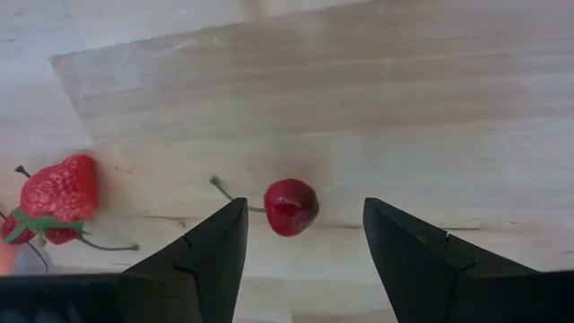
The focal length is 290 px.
Q: What's the distance to the cherry at pixel (291, 208) from the camera position?
A: Roughly 11.8 cm from the viewpoint.
Q: how far left-right is the cherry at pixel (291, 208) relative to the hand
A: Best guess: 0.8 cm left.
